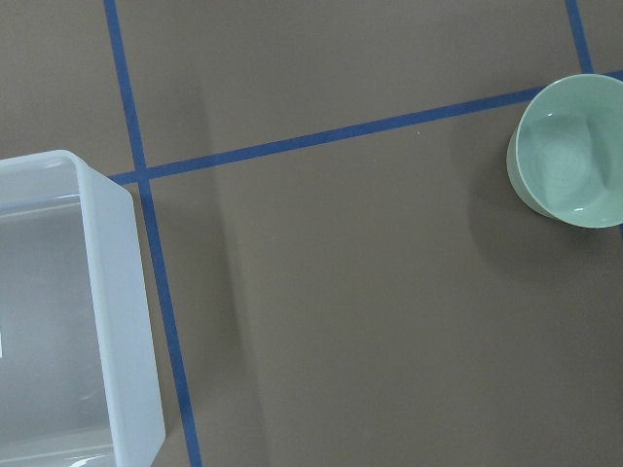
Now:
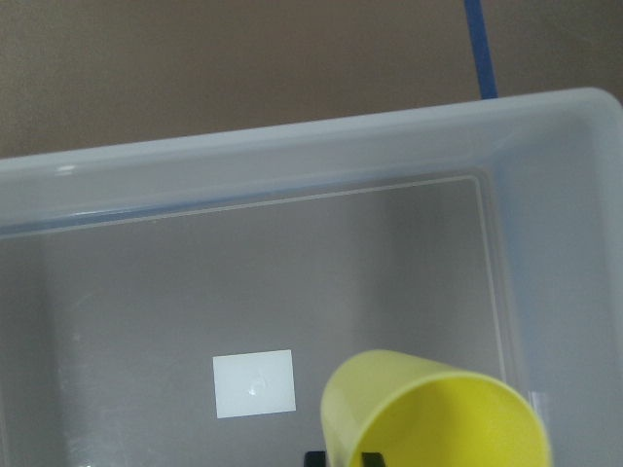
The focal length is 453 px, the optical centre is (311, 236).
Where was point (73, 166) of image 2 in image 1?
out of view
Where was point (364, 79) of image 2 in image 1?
[50, 134]
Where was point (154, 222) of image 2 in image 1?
out of view
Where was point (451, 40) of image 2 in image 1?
[110, 104]
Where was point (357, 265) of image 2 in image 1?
[44, 260]
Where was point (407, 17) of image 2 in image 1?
[80, 91]
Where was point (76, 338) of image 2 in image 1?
out of view
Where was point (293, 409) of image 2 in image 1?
[2, 357]
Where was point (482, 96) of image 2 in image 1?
[131, 142]
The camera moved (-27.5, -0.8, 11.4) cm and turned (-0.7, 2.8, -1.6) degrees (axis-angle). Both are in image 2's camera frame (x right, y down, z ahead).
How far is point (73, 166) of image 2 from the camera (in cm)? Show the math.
Match in image 1: out of view, so can't triangulate
Depth ≈ 16.6 cm
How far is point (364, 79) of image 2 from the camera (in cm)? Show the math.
Match in image 1: (50, 134)
Lens distortion: small
With the camera's turn undone = (50, 134) rotated by (0.7, -2.8, 1.6) degrees = (22, 117)
Disparity in x = 22 − 364 = -342 px
Pixels from centre = 22 − 311 = -289 px
Depth = (focal length × move right − pixels from centre × move ahead) / disparity = (453 × (-27.5) − (-289) × 11.4) / (-342) = (-12457.5 − (-3294.6)) / (-342) = -9162.9 / (-342) = 26.8 cm
